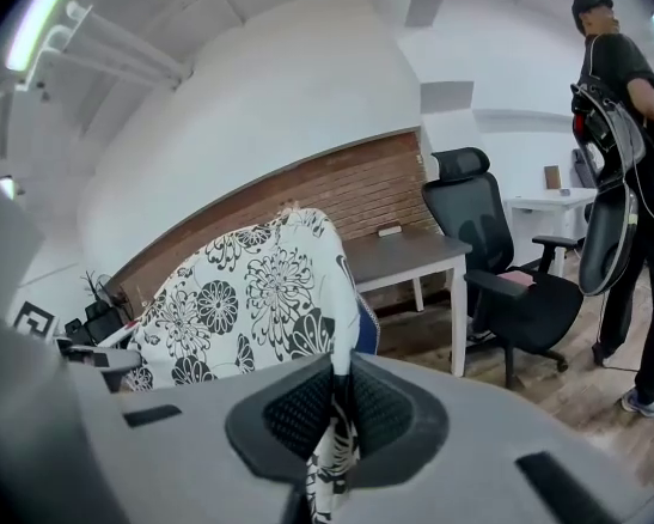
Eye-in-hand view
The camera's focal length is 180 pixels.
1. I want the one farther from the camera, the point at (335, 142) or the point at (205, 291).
The point at (335, 142) is more distant.
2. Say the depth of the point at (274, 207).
About 132 centimetres from the camera.
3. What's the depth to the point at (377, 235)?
Its depth is about 117 centimetres.
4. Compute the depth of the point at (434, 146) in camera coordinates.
About 88 centimetres.
